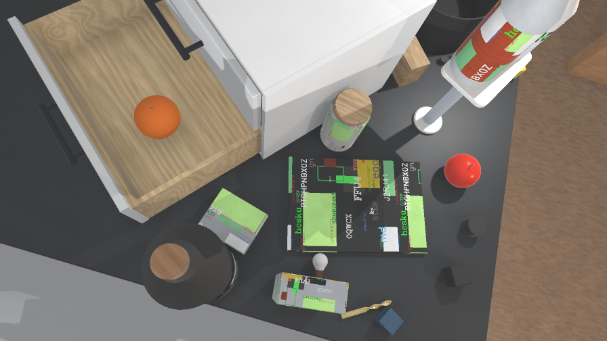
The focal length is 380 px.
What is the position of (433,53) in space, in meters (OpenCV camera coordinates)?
(0.266, -0.239, 0.785)

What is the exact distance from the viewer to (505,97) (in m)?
0.78

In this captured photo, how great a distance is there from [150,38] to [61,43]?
145 mm

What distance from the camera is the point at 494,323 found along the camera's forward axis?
1.46m

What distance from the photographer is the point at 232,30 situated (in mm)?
474

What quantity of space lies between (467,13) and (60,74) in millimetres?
786

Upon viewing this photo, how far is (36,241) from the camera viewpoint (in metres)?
0.60

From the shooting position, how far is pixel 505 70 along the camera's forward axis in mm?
544

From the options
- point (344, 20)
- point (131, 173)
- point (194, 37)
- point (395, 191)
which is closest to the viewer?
point (344, 20)

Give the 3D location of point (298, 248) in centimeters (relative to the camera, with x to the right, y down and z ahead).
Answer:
(-0.8, 13.0, 63.8)

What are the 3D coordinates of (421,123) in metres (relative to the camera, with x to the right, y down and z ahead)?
(0.224, -0.090, 0.732)

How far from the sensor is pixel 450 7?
2.698ft

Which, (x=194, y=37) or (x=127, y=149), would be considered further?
(x=127, y=149)

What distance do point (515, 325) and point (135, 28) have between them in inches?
63.10

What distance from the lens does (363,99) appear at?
1.951 ft

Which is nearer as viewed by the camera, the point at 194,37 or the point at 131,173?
the point at 194,37

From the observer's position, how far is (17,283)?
69.5 cm

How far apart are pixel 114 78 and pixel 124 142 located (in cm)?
12.5

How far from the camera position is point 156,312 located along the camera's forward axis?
843 mm

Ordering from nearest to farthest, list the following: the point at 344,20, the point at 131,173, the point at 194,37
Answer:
the point at 344,20 → the point at 194,37 → the point at 131,173

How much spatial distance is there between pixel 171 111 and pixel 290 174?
0.22 metres

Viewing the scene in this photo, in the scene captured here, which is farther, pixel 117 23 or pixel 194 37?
pixel 117 23

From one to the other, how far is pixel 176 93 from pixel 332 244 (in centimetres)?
38.6
